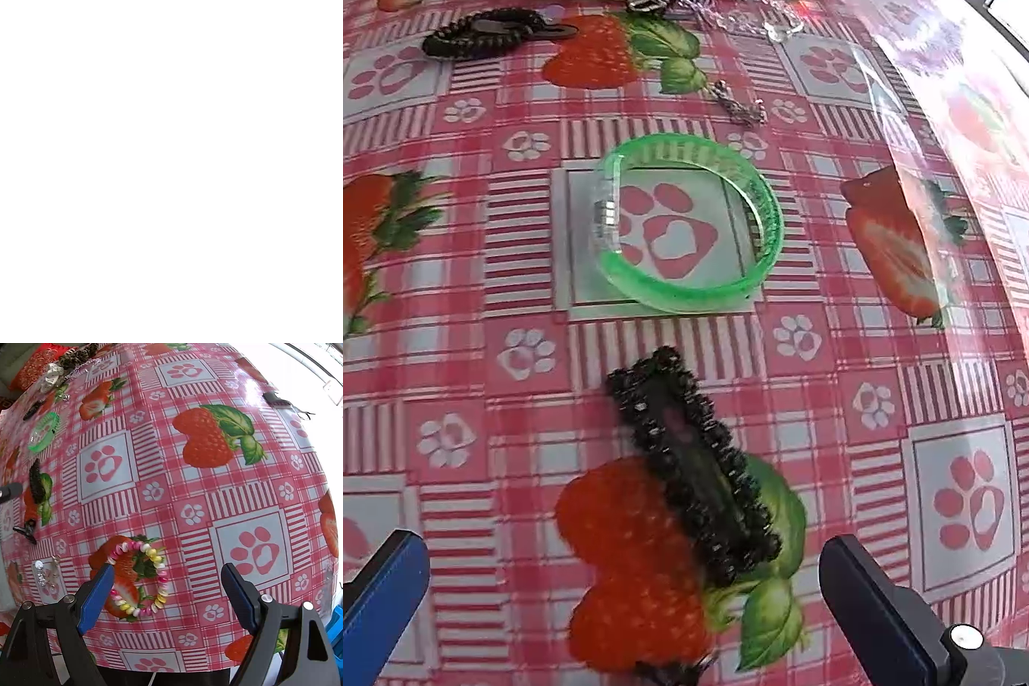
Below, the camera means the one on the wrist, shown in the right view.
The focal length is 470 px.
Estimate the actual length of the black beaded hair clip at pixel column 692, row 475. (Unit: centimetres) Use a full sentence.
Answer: The overall length of the black beaded hair clip at pixel column 692, row 475 works out to 7.9 cm.
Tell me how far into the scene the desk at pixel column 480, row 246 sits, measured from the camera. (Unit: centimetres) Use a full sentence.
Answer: In camera coordinates, the desk at pixel column 480, row 246 has a depth of 16.4 cm.
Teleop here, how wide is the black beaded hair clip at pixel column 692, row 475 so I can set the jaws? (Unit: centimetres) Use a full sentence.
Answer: From the image, the width of the black beaded hair clip at pixel column 692, row 475 is estimated at 2.7 cm.
